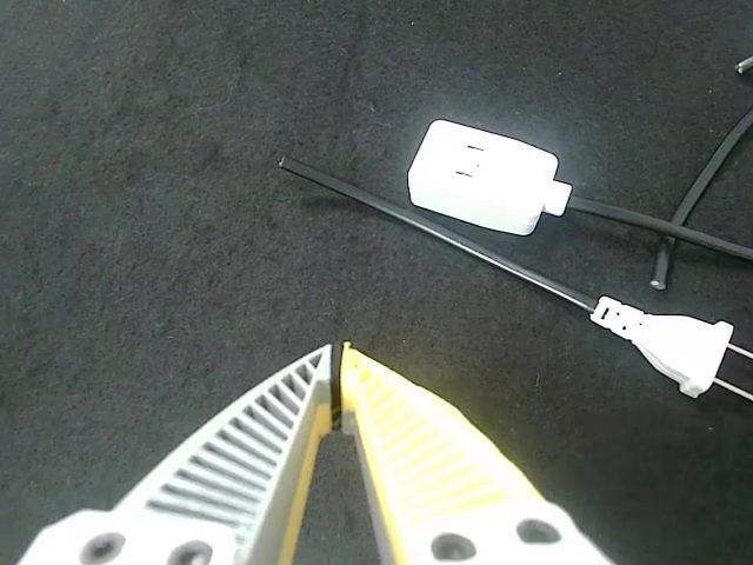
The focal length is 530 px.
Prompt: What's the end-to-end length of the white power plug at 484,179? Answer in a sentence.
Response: I'd guess 2.2 inches.

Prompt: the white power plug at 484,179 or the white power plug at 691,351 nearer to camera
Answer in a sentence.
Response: That's the white power plug at 691,351.

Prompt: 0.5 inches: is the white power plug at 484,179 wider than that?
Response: Yes

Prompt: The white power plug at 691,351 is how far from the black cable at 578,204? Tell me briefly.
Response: Roughly 2.5 inches.

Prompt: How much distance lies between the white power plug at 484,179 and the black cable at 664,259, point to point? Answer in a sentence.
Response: That's roughly 2.7 inches.

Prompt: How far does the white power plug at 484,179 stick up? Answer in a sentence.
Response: It stands 0.8 inches high.

